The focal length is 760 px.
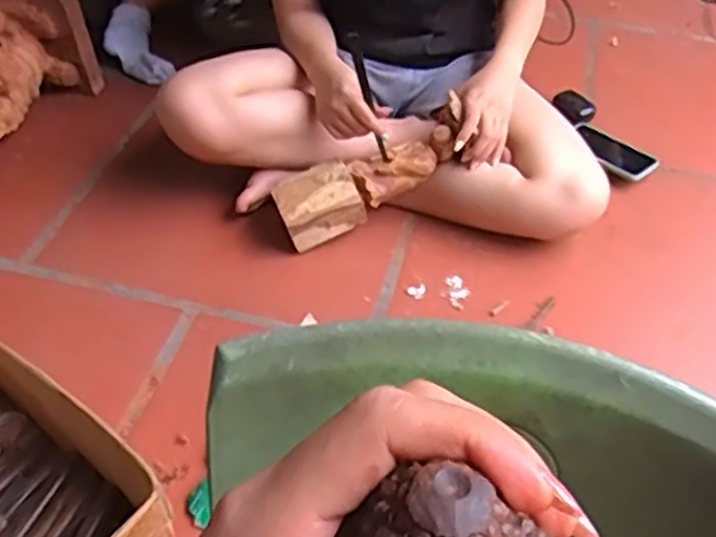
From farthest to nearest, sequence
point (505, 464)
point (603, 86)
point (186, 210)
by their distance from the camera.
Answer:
point (603, 86), point (186, 210), point (505, 464)

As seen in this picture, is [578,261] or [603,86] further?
[603,86]

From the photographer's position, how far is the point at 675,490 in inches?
14.27

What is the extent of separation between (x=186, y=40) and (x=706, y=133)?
0.95 metres

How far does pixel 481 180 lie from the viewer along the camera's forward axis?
3.468 ft

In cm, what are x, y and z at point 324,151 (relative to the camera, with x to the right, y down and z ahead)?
(-4.8, -16.6, 108.7)

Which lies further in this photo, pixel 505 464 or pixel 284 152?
pixel 284 152

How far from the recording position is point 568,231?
105.7 cm

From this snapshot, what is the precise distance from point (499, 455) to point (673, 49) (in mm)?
1518

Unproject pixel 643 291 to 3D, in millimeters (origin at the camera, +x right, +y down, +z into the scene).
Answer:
(392, 31, 1048)

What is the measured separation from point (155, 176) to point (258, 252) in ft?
0.72

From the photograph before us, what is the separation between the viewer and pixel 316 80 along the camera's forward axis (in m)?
1.06

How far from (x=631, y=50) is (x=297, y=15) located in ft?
2.34

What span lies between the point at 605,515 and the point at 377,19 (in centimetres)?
87.4

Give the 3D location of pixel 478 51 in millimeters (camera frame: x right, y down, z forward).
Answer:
(187, -337, 1187)

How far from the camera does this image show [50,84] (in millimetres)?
1275

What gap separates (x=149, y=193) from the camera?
115.4 centimetres

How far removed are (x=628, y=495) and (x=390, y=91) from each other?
0.91 metres

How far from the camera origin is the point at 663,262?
1.08 m

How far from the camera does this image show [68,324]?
0.99 meters

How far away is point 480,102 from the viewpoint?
3.407 ft

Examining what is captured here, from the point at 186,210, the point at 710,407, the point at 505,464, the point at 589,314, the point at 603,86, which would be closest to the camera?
the point at 505,464
